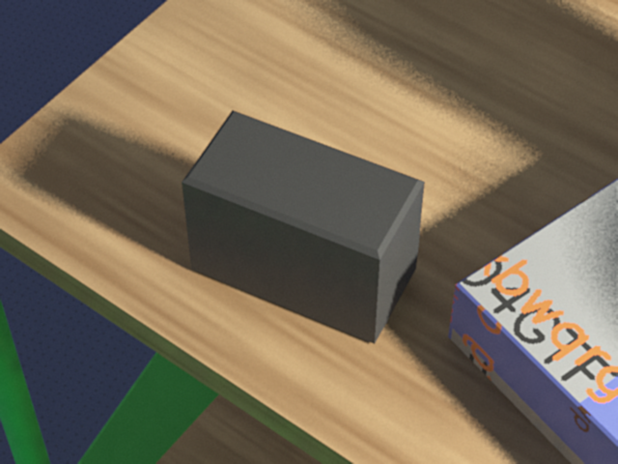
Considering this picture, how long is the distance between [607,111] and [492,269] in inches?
3.83

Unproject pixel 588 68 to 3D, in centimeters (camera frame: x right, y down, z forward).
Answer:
(9.1, -5.4, 47.2)

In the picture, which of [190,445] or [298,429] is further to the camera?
[190,445]

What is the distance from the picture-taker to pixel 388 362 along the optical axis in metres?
0.40

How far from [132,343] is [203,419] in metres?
1.06

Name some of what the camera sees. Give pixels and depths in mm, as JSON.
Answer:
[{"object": "block", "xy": [303, 224], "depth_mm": 379}]

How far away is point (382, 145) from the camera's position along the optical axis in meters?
0.45

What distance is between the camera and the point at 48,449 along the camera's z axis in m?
1.66

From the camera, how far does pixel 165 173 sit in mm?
445

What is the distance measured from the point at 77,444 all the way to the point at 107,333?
0.506 ft

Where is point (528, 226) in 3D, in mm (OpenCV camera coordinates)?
(66, -2, 433)

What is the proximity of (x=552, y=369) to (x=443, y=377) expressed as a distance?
4.0cm

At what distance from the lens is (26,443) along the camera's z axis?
55.4 centimetres

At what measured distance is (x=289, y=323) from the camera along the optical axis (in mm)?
412

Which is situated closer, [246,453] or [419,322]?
[419,322]

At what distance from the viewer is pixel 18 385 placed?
525mm

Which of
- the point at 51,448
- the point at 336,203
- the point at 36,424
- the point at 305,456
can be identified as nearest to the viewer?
the point at 336,203

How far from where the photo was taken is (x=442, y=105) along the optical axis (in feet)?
1.52
